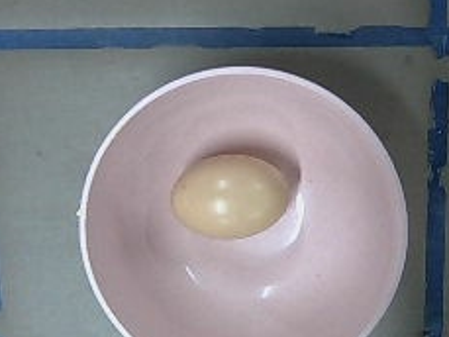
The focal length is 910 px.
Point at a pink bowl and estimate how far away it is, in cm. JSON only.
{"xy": [257, 312], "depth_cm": 47.1}
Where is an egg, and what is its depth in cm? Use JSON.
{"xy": [230, 194], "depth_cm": 44.0}
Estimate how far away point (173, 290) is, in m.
0.46
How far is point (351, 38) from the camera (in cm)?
46.1
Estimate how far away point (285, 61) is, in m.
0.46
